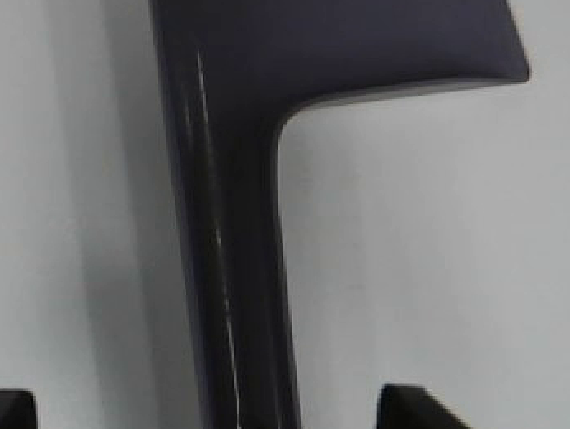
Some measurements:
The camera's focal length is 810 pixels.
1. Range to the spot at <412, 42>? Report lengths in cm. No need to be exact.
27 centimetres, roughly.
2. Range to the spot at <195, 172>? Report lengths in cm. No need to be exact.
26 centimetres, roughly.
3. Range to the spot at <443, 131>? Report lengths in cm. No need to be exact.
27 centimetres, roughly.
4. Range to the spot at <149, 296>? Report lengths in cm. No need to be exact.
25 centimetres, roughly.
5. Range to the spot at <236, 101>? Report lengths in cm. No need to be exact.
26 centimetres, roughly.
